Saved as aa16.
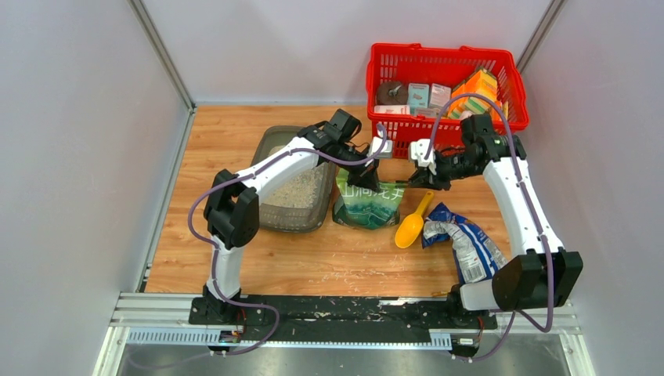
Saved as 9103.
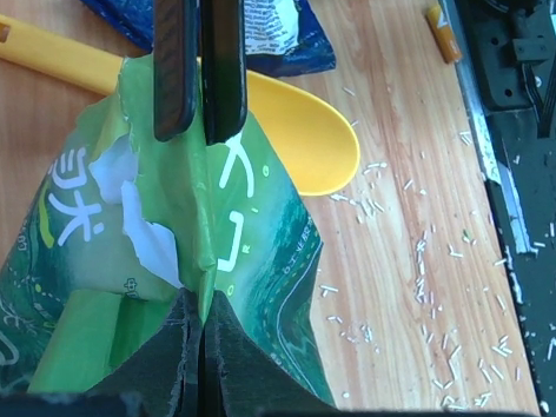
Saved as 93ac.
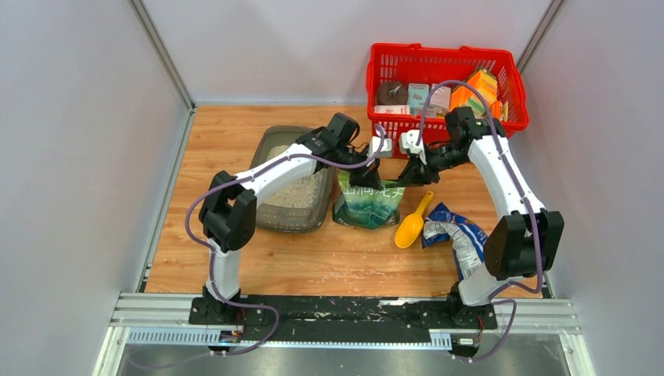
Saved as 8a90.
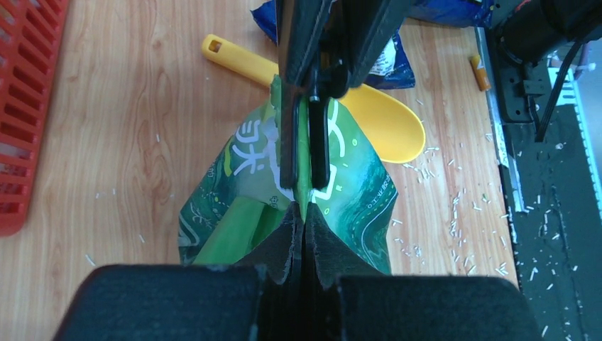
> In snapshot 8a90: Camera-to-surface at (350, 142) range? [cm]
17.0 cm
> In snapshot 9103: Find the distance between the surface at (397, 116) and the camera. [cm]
37.5 cm
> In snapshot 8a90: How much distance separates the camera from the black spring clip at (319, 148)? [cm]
12.6 cm
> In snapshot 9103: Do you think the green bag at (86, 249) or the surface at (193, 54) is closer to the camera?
the surface at (193, 54)
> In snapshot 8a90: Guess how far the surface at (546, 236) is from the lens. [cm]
33.8 cm
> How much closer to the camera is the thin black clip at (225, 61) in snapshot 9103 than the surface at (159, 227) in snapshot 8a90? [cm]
16.0 cm
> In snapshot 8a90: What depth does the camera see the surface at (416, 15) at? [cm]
33.2 cm
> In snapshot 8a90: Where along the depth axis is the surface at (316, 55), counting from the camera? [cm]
10.4 cm
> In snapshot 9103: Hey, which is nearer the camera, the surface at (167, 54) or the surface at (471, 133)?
the surface at (167, 54)
